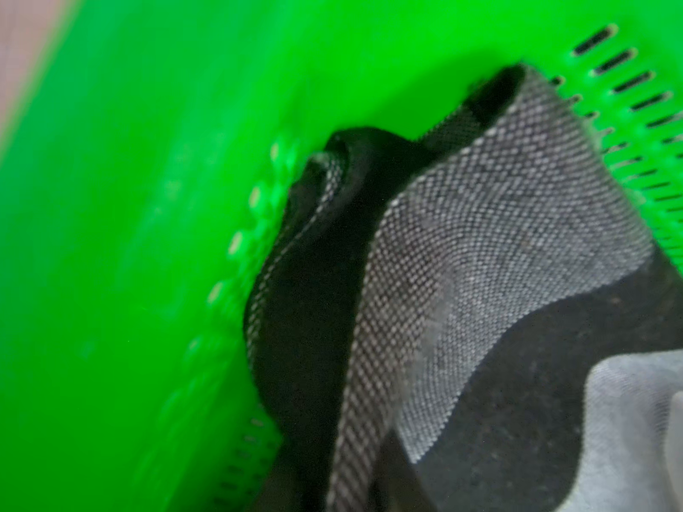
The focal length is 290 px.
Query: point (493, 315) further than 40 millimetres from cam
Result: yes
Query: How far back from the lens is point (583, 382) in mm? Just the number.
Result: 129
Query: Determine whether point (375, 445) is positioned farther from the camera than point (3, 59).
Result: no
Query: How far does the camera sit from point (525, 125) in mm? Just the number.
Result: 74
Query: the camera and point (380, 418) more than 100 millimetres apart?
Result: no
Query: camera to point (543, 334) distance pls
Use mm. Just the number.
Result: 118
